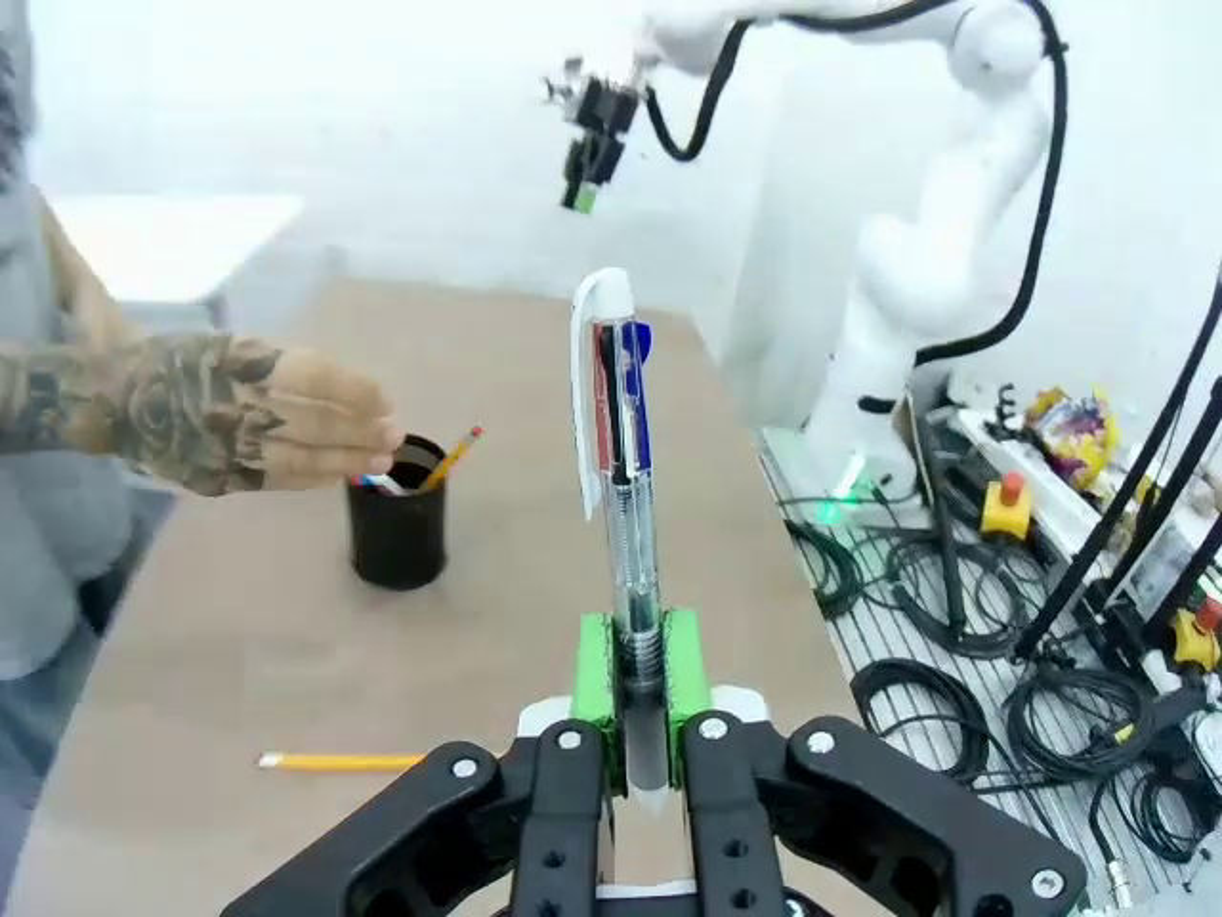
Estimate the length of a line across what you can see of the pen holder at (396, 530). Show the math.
Real span ≈ 7.2 cm
Edge pixels: (350, 512), (443, 512)
Span in the image = 443 - 350 = 93 px
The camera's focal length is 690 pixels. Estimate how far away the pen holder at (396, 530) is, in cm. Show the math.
Depth = focal length × real span / span in the image = 690 × 7.2 / 93 = 53.4 cm
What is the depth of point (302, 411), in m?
0.387
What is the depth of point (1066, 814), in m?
0.563
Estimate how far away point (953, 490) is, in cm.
106.8
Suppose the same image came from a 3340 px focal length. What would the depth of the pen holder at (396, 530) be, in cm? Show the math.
Depth = focal length × real span / span in the image = 3340 × 7.2 / 93 = 258.6 cm
